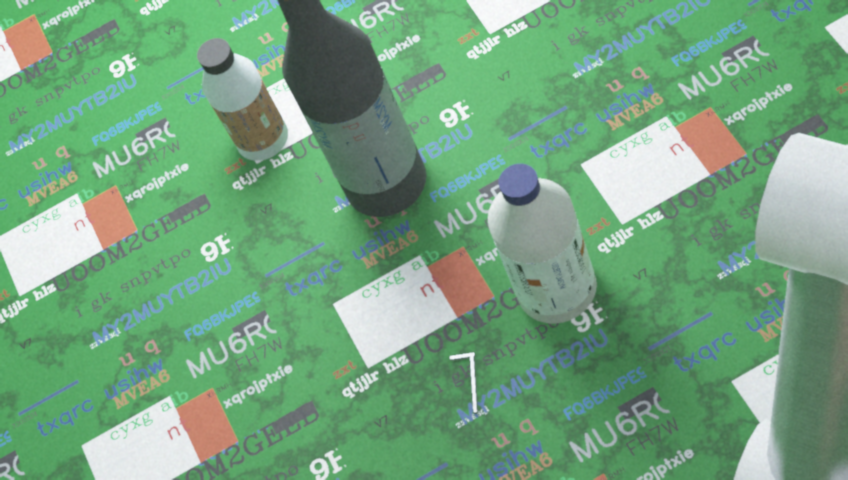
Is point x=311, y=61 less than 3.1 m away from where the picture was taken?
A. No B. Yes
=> B
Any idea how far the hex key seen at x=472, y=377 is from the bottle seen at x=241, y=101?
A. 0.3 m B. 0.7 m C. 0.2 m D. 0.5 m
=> A
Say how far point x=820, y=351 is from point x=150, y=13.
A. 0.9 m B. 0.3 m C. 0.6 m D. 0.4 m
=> A
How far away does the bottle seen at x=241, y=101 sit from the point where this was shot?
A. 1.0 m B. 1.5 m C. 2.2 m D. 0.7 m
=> B
